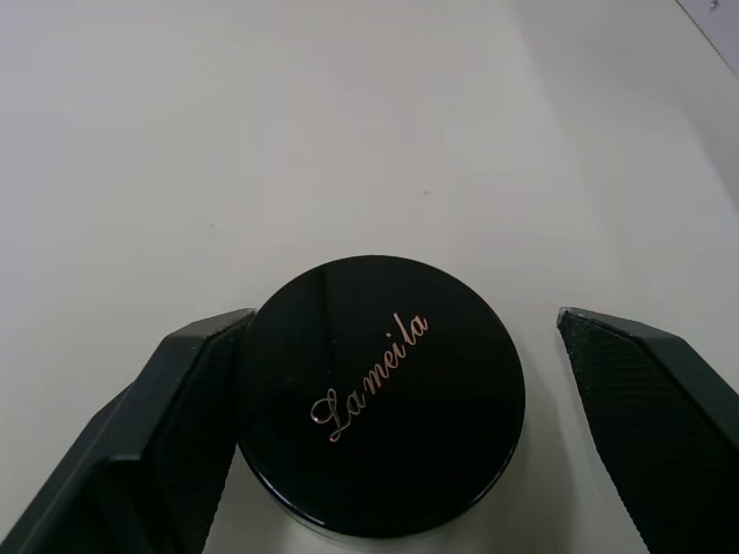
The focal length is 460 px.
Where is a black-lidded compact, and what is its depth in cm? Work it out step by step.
Location: (381, 392)
Edge pixels: (238, 397), (524, 397)
Size in the image = 524 - 238 = 286 px
Real size ≈ 4.8 cm
Distance from the camera = focal length * real size / size in the image = 460 * 4.8 / 286 = 7.7 cm
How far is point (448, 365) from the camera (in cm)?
7.7
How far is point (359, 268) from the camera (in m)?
0.088
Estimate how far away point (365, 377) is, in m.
0.076
